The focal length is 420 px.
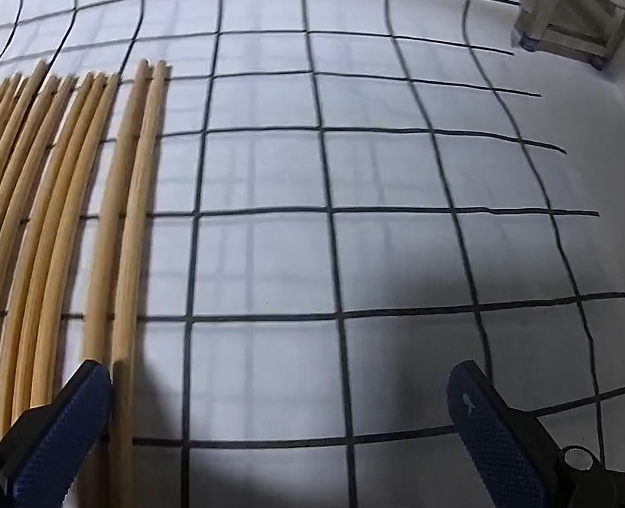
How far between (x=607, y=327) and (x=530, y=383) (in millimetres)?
48

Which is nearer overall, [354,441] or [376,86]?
[354,441]

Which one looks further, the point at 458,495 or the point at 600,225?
the point at 600,225

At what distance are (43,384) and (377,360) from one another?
0.342 feet

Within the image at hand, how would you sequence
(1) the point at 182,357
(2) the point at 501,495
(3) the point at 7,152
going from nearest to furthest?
(2) the point at 501,495 → (1) the point at 182,357 → (3) the point at 7,152

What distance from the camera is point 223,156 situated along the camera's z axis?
158 mm

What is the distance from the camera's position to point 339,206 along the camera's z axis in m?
0.15

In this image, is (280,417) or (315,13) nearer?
(280,417)

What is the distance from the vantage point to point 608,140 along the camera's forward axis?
0.19 m

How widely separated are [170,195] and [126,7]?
149mm

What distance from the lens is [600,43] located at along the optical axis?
0.725ft

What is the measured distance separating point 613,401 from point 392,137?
5.48 inches

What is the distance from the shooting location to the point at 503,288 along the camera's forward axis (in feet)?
0.46

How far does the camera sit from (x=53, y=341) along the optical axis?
11.5 centimetres

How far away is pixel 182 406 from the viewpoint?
4.47 inches

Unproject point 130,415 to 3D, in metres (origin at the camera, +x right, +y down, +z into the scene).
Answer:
(-0.053, 0.047, 0.109)

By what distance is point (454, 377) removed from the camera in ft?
0.35

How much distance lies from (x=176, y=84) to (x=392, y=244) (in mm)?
122

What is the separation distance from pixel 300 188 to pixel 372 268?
0.04 metres

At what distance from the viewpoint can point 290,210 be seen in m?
0.15

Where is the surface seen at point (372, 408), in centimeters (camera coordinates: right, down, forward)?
(1.8, 4.5, 11.8)

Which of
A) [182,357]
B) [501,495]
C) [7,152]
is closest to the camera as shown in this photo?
[501,495]

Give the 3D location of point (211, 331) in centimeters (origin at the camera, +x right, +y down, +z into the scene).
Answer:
(-3.1, 2.4, 12.5)
